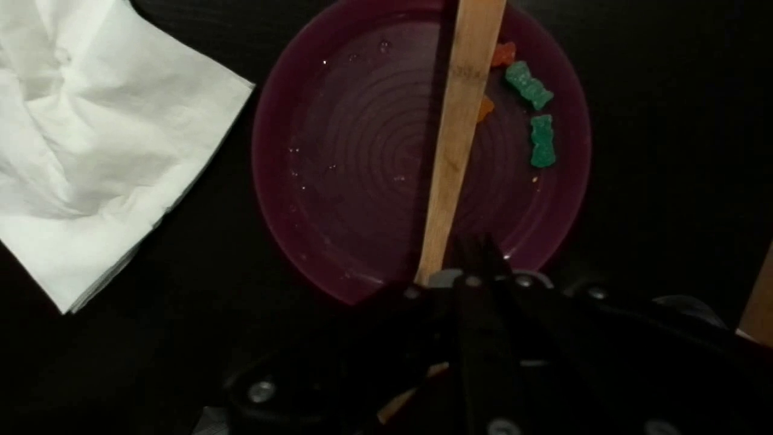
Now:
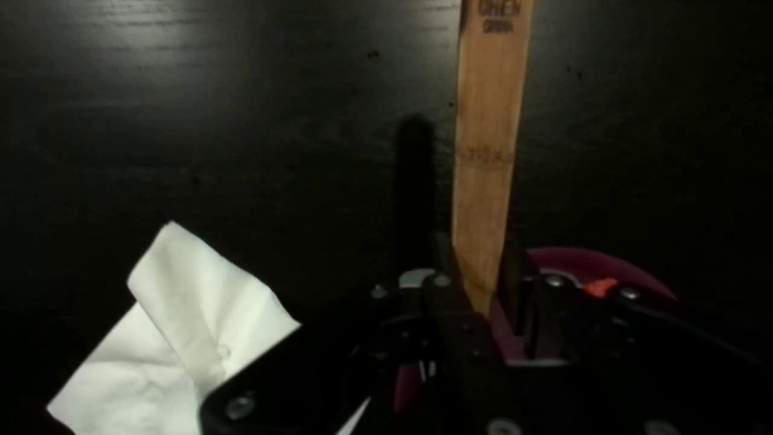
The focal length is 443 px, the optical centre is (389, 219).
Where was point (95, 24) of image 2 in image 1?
out of view
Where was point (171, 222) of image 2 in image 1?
out of view
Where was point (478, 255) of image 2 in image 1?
moved
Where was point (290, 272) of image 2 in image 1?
out of view
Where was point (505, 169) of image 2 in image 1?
moved
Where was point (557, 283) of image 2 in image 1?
on the gripper
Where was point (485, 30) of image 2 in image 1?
moved
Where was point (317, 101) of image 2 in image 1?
out of view
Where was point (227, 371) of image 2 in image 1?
[68, 82]
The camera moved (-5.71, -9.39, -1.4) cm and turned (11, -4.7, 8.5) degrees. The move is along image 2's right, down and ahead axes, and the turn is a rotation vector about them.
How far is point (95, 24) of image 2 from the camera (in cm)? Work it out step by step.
In image 1: out of view, so can't triangulate
Depth by eye ~ 25.9 cm
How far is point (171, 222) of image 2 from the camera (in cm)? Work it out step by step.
In image 1: out of view, so can't triangulate
Depth by eye ~ 26.8 cm
